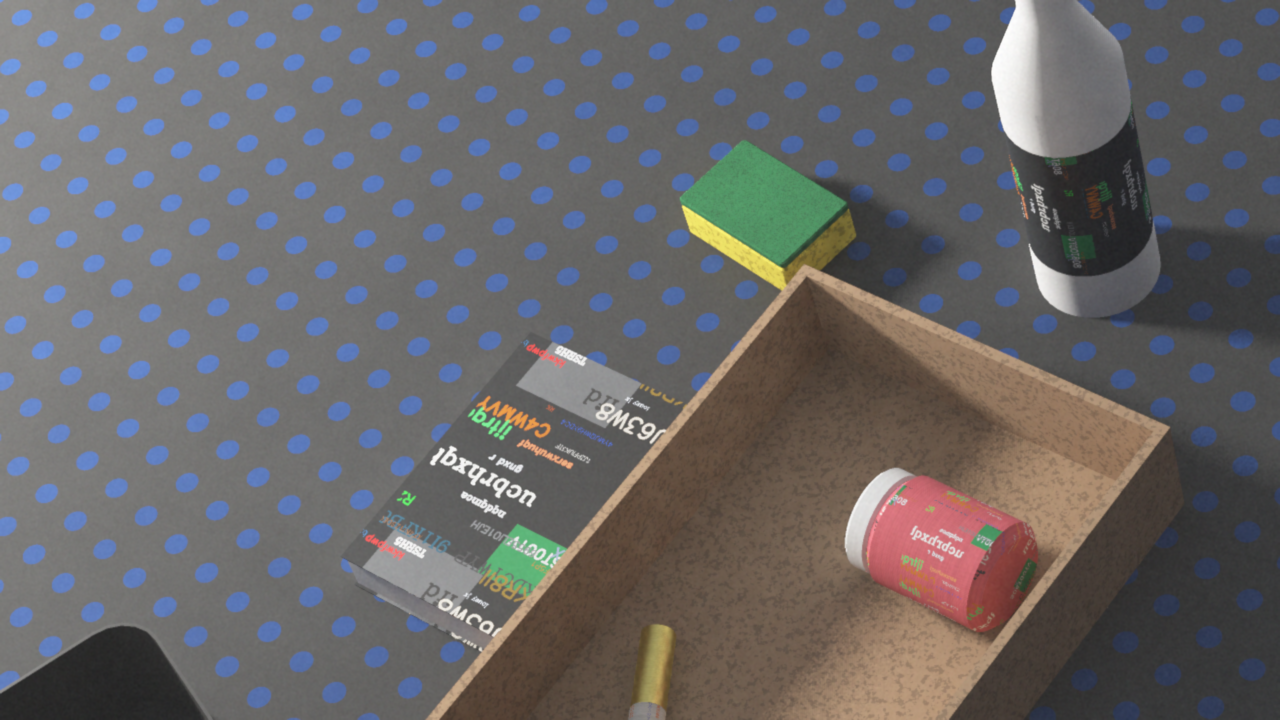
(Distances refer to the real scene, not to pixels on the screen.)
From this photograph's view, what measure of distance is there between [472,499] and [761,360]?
0.19 m

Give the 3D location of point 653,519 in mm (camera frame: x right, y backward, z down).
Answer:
(8, -2213, 94)

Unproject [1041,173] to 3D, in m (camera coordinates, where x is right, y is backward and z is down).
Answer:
(0.234, -2.179, -0.108)

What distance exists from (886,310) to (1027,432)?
110 millimetres

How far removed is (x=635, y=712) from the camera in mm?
2145

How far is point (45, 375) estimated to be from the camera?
7.999 feet

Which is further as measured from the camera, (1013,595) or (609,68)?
(609,68)

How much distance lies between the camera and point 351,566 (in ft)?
7.42

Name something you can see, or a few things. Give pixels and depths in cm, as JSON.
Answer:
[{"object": "jar", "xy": [942, 548], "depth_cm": 211.2}, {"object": "book", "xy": [508, 489], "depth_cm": 225.5}]

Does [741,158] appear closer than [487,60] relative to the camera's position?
Yes

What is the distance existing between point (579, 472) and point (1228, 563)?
1.283ft

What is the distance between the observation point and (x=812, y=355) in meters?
2.29

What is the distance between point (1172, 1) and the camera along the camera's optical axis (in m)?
2.42

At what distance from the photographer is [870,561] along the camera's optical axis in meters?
2.14

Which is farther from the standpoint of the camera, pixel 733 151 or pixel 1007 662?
pixel 733 151

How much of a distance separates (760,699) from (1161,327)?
1.123 feet

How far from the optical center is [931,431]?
224.6cm

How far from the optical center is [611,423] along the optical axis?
2.27m
